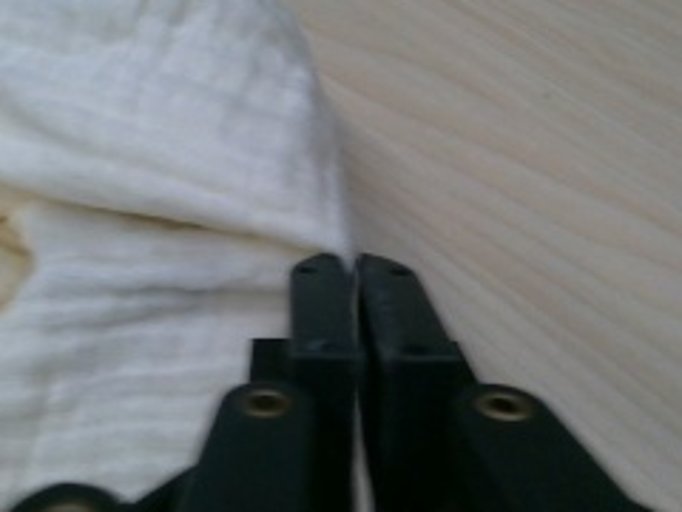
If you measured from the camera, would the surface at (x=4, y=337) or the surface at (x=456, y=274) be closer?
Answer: The nearer one is the surface at (x=4, y=337).
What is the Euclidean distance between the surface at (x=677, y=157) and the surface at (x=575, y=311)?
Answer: About 66 mm apart.
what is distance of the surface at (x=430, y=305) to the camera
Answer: That's 87 mm.
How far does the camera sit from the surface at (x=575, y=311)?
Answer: Its depth is about 156 mm.
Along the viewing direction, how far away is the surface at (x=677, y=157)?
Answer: Roughly 187 mm from the viewpoint.
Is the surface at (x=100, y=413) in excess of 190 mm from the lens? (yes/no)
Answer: No
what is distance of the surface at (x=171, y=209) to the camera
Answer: Somewhere near 107 mm.
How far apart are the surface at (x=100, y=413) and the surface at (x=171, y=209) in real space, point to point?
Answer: About 37 mm, straight-line.
